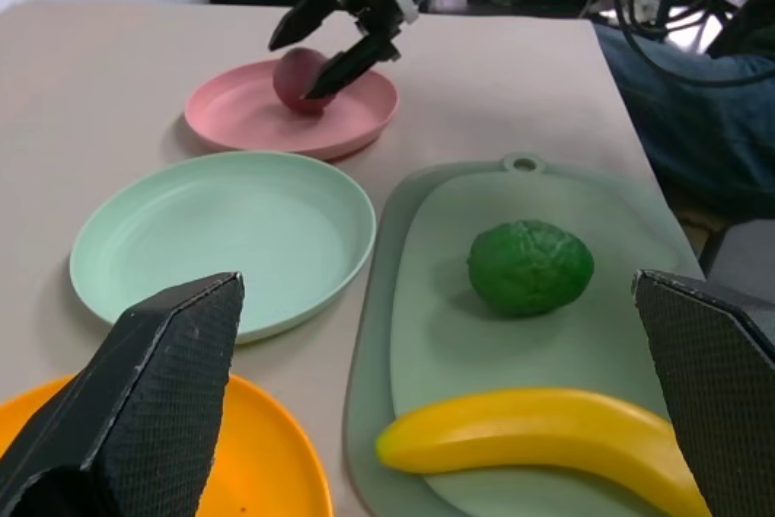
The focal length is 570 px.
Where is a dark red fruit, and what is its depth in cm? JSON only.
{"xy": [303, 80], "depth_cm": 49.7}
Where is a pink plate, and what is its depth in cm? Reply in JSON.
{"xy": [229, 117], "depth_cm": 52.4}
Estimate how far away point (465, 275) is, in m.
0.359
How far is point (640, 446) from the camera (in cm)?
23.9
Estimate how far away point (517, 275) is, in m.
0.310
